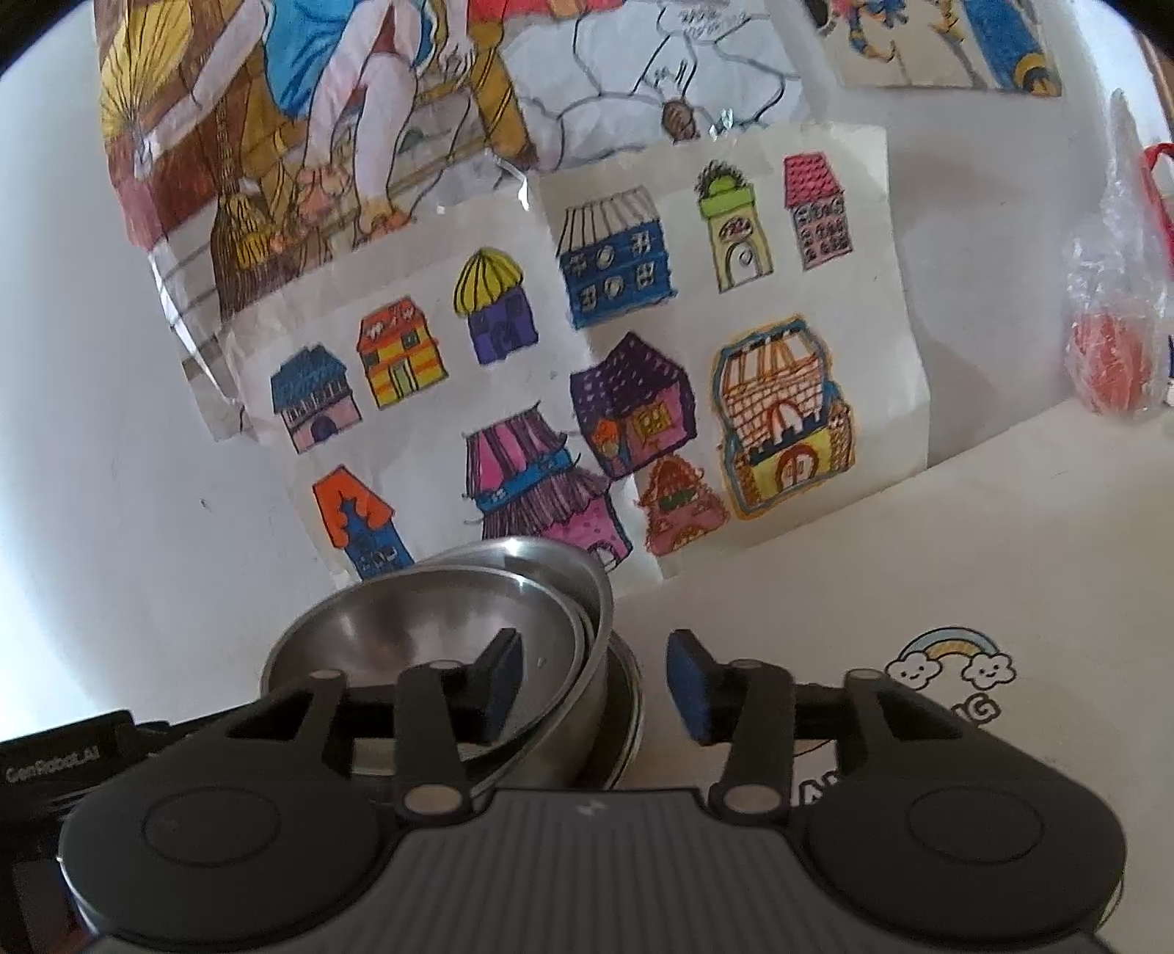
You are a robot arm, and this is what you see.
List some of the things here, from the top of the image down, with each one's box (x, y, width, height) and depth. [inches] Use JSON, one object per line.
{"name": "paper with house drawings", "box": [225, 125, 703, 467], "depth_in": 10.6}
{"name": "colored drawing poster", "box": [539, 125, 389, 449], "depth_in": 10.9}
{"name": "colored drawing poster", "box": [226, 190, 434, 399], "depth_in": 10.2}
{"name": "stainless steel bowl", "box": [260, 565, 327, 209], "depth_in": 7.7}

